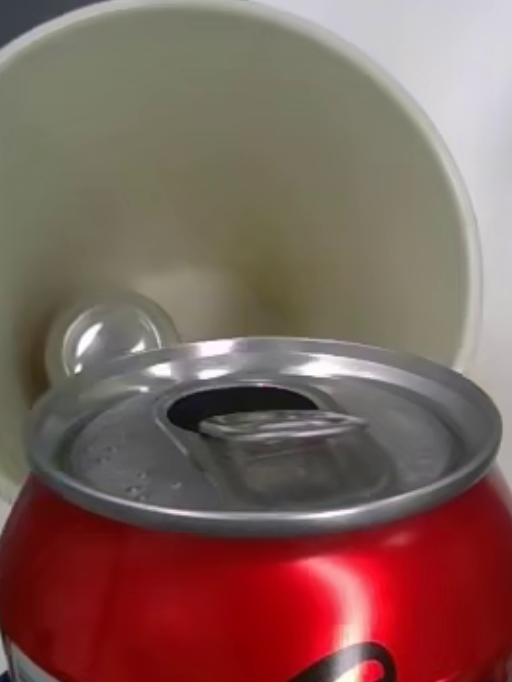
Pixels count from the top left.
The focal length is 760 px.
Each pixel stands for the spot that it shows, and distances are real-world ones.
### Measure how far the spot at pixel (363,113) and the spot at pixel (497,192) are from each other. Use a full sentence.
The distance separating the spot at pixel (363,113) and the spot at pixel (497,192) is roughly 28 centimeters.

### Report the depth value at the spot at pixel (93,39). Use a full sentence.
Along the camera's viewing axis, the spot at pixel (93,39) is 30 centimeters out.

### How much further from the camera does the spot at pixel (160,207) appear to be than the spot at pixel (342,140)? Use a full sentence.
The distance from the camera to the spot at pixel (160,207) exceeds that to the spot at pixel (342,140) by 8 centimeters.

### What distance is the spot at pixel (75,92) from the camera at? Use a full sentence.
The depth at the spot at pixel (75,92) is 32 centimeters.

